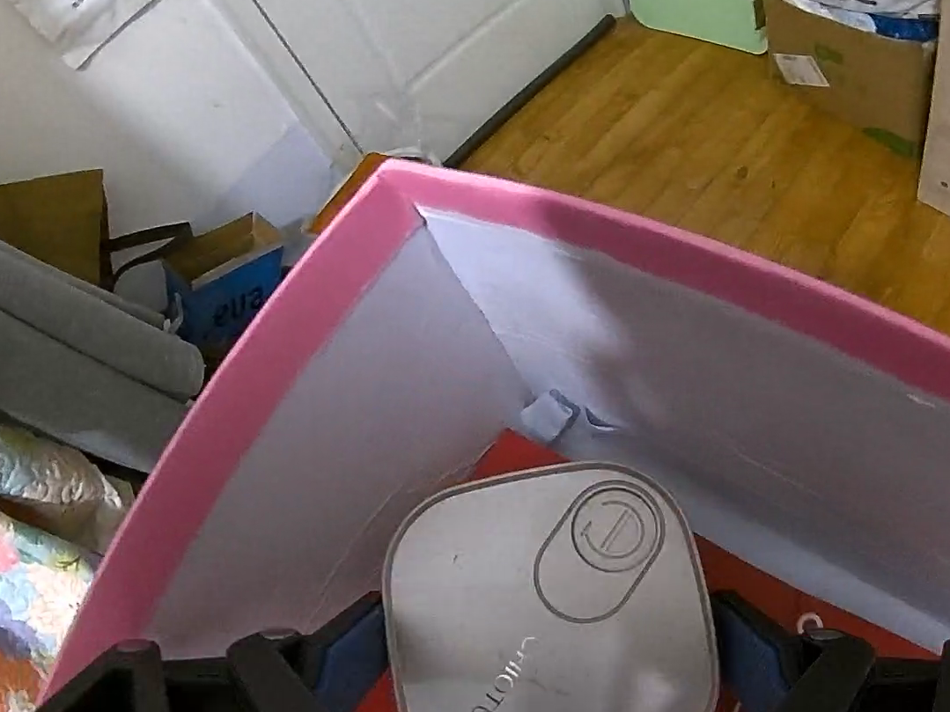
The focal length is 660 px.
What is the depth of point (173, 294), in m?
0.82
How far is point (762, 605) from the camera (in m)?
0.13
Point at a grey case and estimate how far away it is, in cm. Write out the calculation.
Pixel: (552, 626)
Edges: (389, 654), (710, 605)
Apparent span = √((710 − 389)² + (654 − 605)²) = 325 px
Real span ≈ 6.2 cm
Depth = focal length × real span / apparent span = 660 × 6.2 / 325 = 12.6 cm
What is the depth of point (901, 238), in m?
0.96
